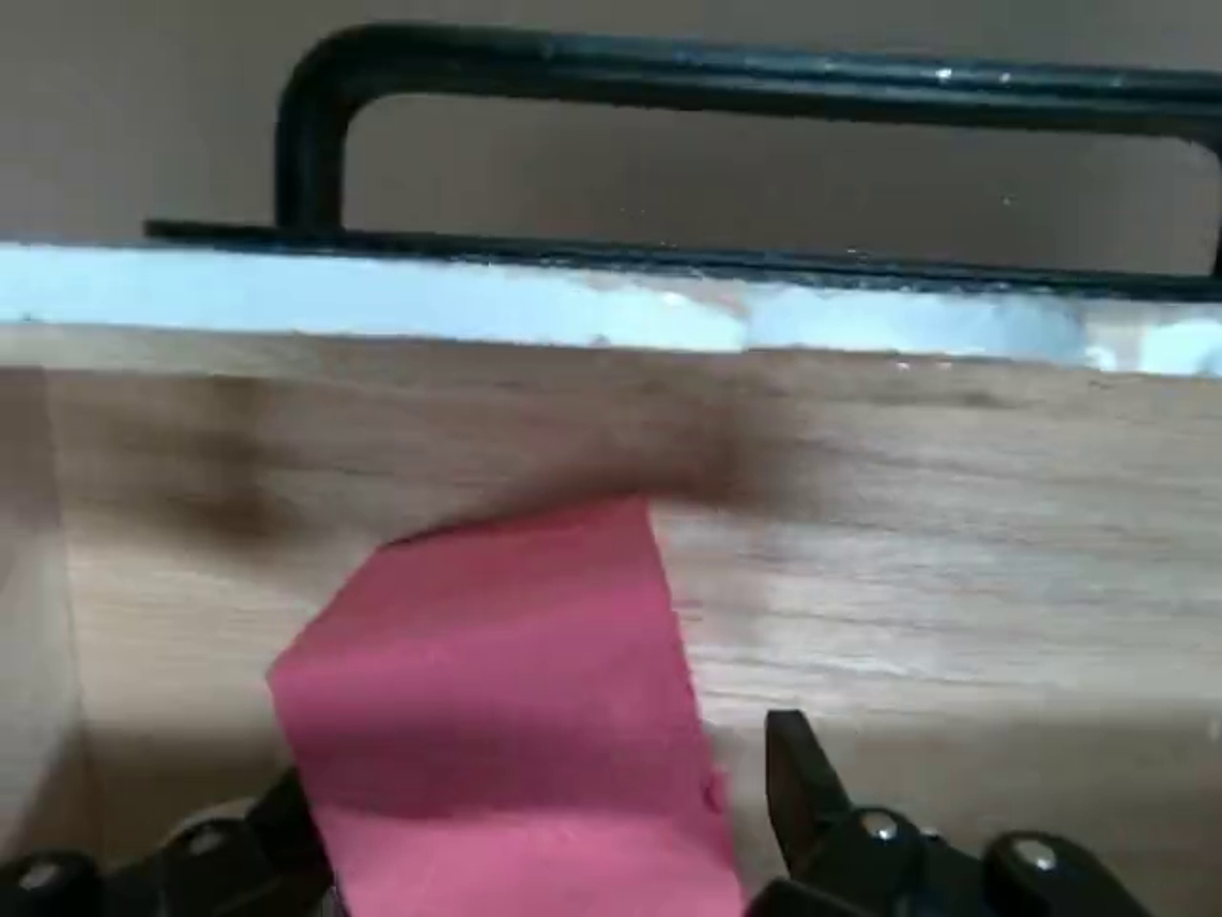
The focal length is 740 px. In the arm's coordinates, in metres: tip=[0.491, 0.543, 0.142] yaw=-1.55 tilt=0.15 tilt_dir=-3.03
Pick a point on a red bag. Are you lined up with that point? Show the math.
Red bag: at (506, 726)
Spot straight below the gripper: (573, 720)
Error right in the picture ≈ -0.008 m
Error up in the picture ≈ 0.026 m
Picture right, in the arm's axes = (cos(yaw), sin(yaw)) = (cos(-1.55), sin(-1.55)) = (0.021, -1.000)
Picture up, in the arm's axes = (-sin(yaw), cos(yaw)) = (1.000, 0.021)
Move = error right * picture right + error up * picture up = -0.008 * (0.021, -1.000) + 0.026 * (1.000, 0.021) = (0.026, 0.009) m
Target = tip + move = (0.491, 0.543) + (0.026, 0.009) = (0.517, 0.552) m
Length of the move = sqrt(0.026^2 + 0.009^2) = 0.028 m
Lined up (within 0.02 m)? 0.028 >= 0.02, so no
